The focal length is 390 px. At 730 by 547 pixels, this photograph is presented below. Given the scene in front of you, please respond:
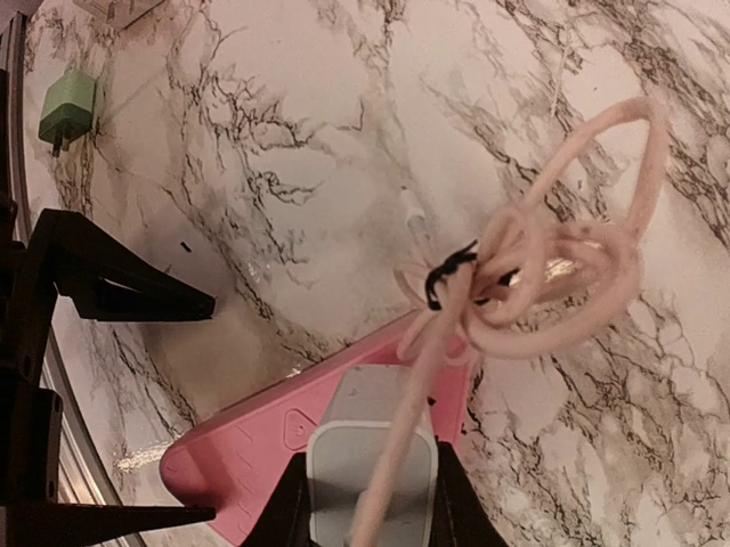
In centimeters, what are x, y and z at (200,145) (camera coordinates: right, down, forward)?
(-8.4, -6.8, 19.4)

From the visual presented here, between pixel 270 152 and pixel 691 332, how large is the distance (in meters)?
0.21

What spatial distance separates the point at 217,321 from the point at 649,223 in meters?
0.20

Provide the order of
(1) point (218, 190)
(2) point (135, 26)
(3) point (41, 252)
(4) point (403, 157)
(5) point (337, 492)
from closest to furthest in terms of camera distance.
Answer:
(5) point (337, 492)
(3) point (41, 252)
(4) point (403, 157)
(1) point (218, 190)
(2) point (135, 26)

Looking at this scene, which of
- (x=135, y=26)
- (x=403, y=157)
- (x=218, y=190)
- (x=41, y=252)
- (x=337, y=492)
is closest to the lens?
(x=337, y=492)

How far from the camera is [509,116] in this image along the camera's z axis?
0.499 ft

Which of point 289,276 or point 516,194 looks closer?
point 516,194

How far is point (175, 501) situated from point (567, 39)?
0.33m

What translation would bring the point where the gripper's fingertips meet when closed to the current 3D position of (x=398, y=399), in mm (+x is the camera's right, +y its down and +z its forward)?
(9, -22, -7)

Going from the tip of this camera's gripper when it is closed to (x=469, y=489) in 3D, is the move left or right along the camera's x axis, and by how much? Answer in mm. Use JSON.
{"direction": "right", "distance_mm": 23}

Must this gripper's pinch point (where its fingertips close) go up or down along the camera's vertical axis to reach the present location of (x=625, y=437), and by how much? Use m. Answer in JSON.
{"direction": "down", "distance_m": 0.020}

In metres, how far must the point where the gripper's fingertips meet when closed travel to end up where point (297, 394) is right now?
0.04

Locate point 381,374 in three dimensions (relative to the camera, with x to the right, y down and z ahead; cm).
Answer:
(0.7, 2.8, 10.5)

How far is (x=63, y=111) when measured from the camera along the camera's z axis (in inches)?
7.99

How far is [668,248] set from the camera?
0.429 ft

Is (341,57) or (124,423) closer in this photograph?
(341,57)

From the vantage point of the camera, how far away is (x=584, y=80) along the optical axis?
0.14 m

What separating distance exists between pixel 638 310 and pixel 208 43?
0.26 m

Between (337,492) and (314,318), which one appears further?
(314,318)

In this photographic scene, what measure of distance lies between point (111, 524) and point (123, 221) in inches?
6.76

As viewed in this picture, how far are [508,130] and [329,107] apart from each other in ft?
0.27

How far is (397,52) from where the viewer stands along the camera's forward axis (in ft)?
0.55

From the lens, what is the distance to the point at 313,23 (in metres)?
0.18

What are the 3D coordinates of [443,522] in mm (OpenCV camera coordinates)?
(18, 51, 68)

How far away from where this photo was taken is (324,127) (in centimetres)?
17.5

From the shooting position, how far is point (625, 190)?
5.40 inches

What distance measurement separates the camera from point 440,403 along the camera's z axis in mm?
125
